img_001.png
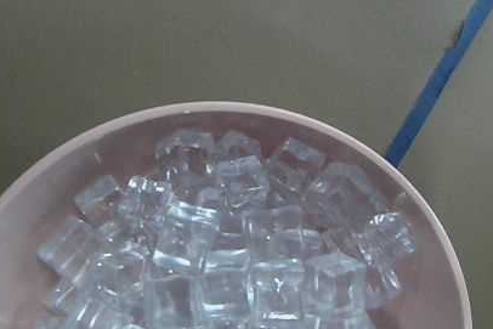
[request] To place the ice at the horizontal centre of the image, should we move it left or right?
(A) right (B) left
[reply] (B) left
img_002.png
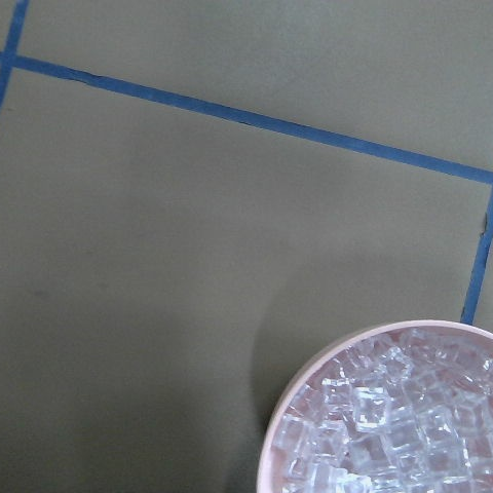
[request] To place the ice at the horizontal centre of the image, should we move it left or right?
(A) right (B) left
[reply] (B) left
